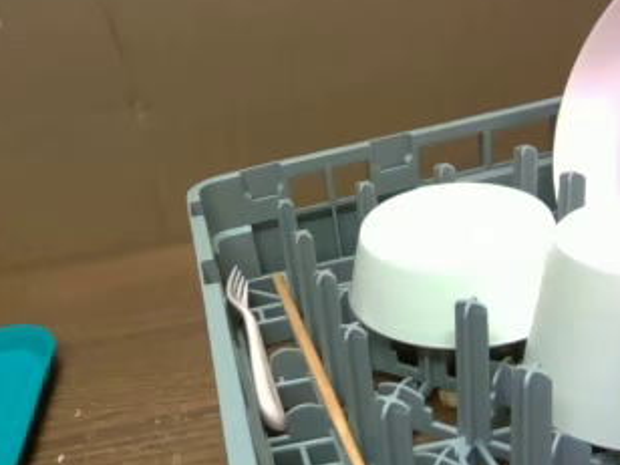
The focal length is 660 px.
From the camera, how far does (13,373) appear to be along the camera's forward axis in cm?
45.2

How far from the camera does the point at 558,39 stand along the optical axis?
0.593 m

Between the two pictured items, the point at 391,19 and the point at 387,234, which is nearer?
the point at 387,234

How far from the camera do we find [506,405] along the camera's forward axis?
1.126 feet

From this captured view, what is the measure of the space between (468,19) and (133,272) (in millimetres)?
359

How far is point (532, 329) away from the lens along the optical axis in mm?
316

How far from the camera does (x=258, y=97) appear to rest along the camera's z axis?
1.936 ft

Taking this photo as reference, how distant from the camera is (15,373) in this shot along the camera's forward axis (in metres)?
0.452

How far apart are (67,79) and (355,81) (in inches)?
10.10

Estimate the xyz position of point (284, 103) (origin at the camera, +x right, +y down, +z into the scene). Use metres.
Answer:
(-0.025, -0.114, 0.593)

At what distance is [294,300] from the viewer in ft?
1.530

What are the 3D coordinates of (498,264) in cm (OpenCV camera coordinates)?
(8.9, 1.6, 34.1)

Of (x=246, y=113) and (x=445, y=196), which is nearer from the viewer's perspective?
(x=445, y=196)

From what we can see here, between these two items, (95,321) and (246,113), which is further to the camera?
(246,113)

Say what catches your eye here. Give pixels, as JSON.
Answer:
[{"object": "fork", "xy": [260, 369]}]

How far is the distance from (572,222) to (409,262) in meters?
0.080

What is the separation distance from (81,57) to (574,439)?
0.479m

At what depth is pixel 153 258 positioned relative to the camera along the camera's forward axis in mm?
611
